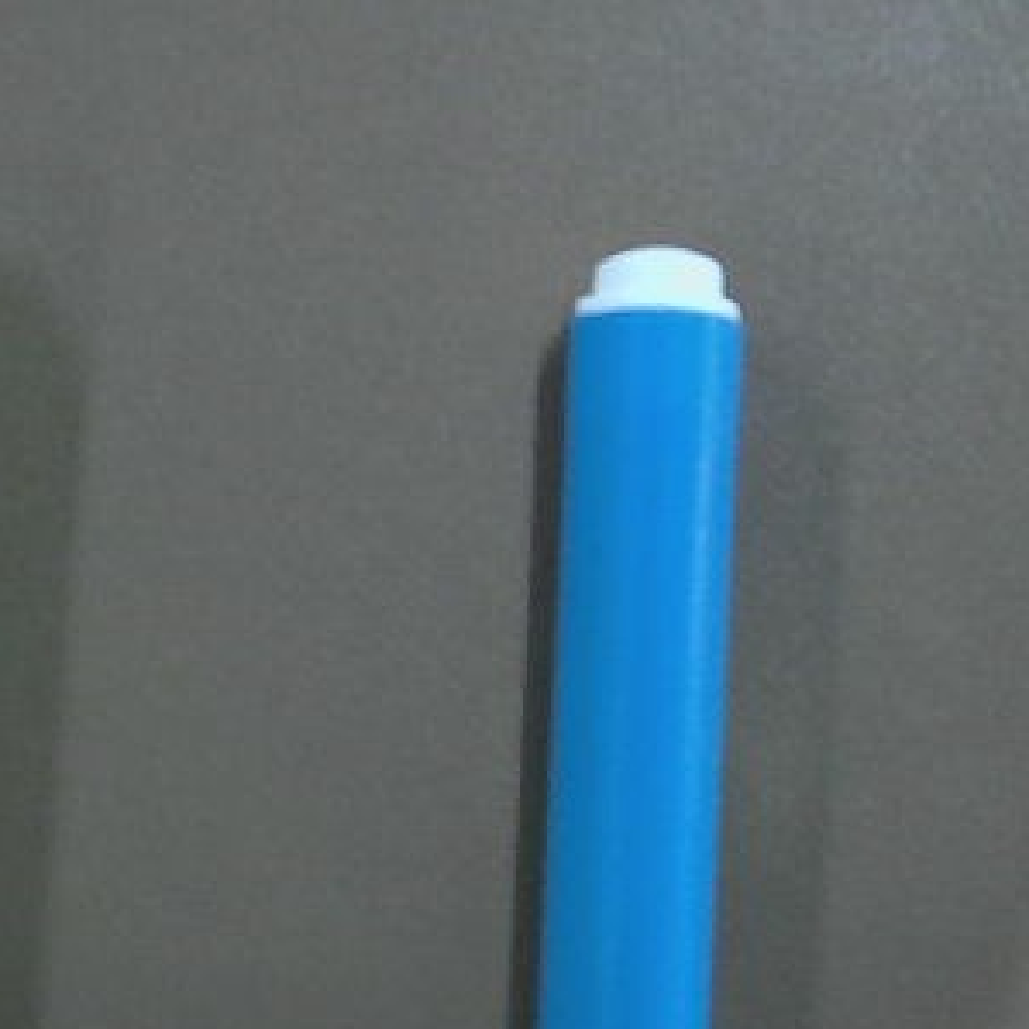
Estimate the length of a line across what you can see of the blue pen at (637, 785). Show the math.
Physical size ~ 1.5 cm
Edge pixels: (551, 781), (716, 789)
Size in pixels = sqrt((716 - 551)**2 + (789 - 781)**2) = 165 px
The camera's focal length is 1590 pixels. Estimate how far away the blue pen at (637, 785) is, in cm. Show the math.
Depth = focal length * physical size / size in pixels = 1590 * 1.5 / 165 = 14.5 cm
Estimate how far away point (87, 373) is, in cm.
15.1
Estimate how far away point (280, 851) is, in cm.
15.0
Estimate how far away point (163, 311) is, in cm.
15.1
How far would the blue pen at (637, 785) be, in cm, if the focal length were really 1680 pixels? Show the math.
Depth = focal length * physical size / size in pixels = 1680 * 1.5 / 165 = 15.3 cm
